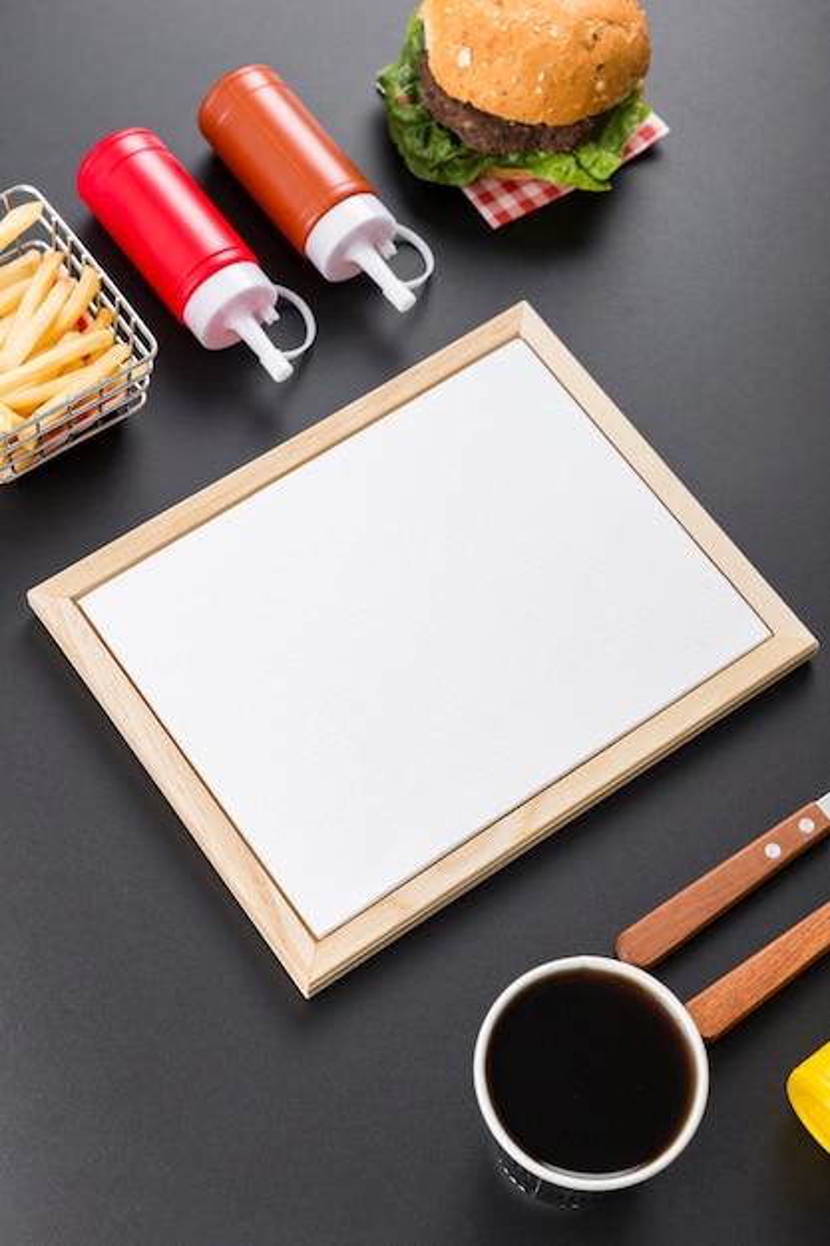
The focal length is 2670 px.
3D dist the white bottle cap at pixel 237,315 to the beef patty at pixel 498,128 (metres)	0.2
the blank white paper - width (metres)	0.3
est. distance the blank white paper at pixel 422,633 to the red checkered napkin at pixel 542,194 (metres)	0.3
